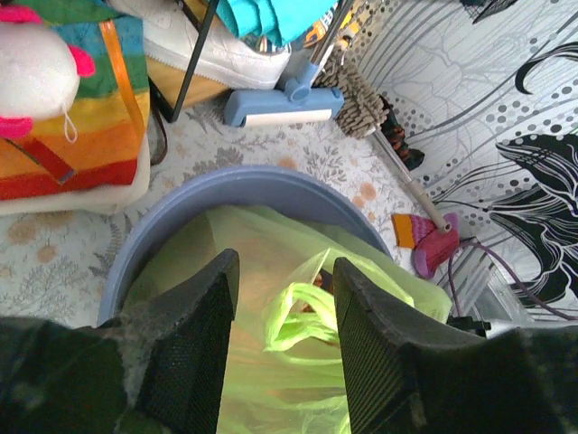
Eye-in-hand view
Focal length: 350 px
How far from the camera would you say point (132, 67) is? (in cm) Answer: 50.2
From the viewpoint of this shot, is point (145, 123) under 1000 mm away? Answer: Yes.
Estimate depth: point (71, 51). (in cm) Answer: 43.8
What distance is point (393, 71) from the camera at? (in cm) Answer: 79.4
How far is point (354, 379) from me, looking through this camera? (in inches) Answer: 3.8
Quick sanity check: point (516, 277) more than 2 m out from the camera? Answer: No.
